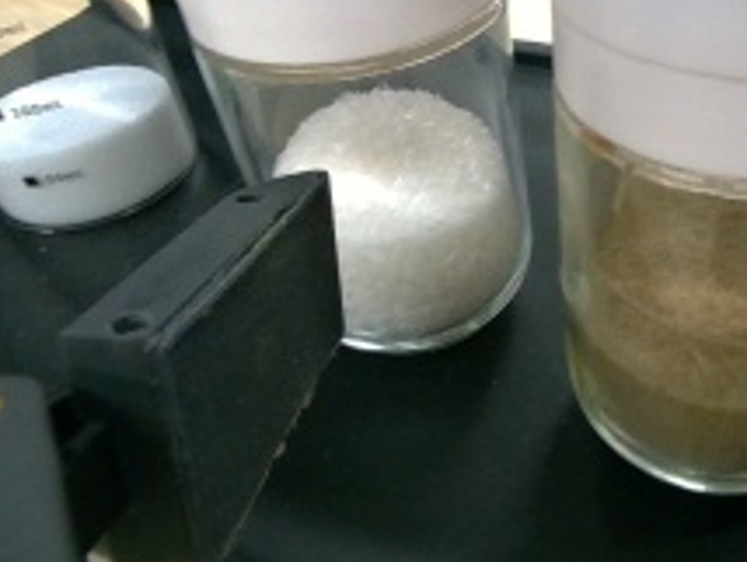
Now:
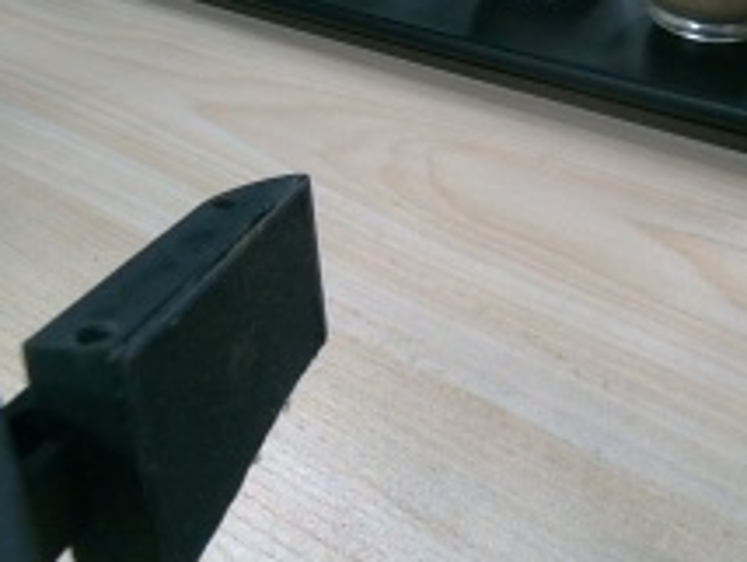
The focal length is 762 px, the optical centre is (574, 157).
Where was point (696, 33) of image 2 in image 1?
[686, 477]
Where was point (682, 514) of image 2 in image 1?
out of view
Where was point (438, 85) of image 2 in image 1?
out of view
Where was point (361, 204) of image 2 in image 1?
out of view
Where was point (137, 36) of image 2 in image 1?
out of view
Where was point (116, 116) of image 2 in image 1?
out of view
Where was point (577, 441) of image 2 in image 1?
out of view
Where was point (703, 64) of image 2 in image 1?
out of view
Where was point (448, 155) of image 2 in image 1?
out of view
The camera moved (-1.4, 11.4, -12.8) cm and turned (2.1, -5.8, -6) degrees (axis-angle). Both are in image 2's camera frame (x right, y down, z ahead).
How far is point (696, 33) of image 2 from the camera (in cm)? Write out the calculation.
Match in image 1: (686, 477)
Lens distortion: small
Without the rotation = (686, 477) rotated by (-2.1, 5.8, 6) degrees = (732, 531)
Shift in y = 531 − 33 = 498 px
Pixels from centre = 531 − 157 = 374 px
Depth = (focal length × move down − pixels from centre × move ahead) ÷ shift = (762 × 11.4 − 374 × (-12.8)) ÷ 498 = (8686.8 − (-4787.2)) ÷ 498 = 13474 ÷ 498 = 27.1 cm
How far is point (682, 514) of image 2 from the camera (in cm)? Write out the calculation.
Match in image 1: out of view, so can't triangulate
Depth ≈ 13.7 cm
